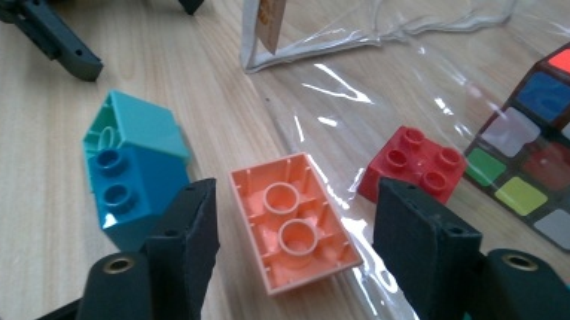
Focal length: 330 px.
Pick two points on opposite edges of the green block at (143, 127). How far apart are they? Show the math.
Physical size ≈ 4.0 cm
Opposite edges: (86, 135), (176, 123)
Apparent size = √((176 - 86)² + (135 - 123)²) = 91 px
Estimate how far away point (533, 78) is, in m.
0.110
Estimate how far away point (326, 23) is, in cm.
22.9
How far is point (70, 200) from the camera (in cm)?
13.9
